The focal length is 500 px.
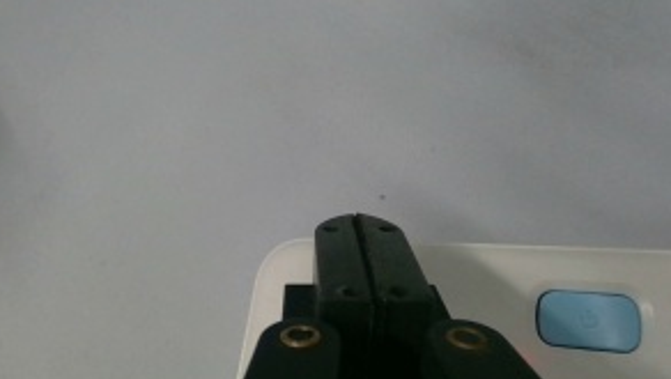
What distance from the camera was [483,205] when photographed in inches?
5.73

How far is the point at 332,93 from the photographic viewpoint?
0.588 ft

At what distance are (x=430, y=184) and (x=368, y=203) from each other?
0.02 metres

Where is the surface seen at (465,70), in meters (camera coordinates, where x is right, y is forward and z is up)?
(0.042, 0.167, 0.038)

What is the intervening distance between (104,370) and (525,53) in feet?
0.56

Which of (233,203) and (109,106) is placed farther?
(109,106)

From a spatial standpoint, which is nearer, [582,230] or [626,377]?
[626,377]

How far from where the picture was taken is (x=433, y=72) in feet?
0.56

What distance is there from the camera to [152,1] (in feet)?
0.77

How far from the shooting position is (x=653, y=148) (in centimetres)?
13.9

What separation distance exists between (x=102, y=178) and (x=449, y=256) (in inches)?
5.75

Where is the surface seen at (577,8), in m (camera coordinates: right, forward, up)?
(0.076, 0.164, 0.057)

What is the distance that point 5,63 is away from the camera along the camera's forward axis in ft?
0.82

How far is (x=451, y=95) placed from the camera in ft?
0.54

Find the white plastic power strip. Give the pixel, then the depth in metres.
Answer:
[506, 276], 0.108 metres

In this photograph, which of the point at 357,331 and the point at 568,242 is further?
the point at 568,242

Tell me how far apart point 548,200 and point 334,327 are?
9.0 cm

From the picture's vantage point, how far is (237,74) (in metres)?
0.20
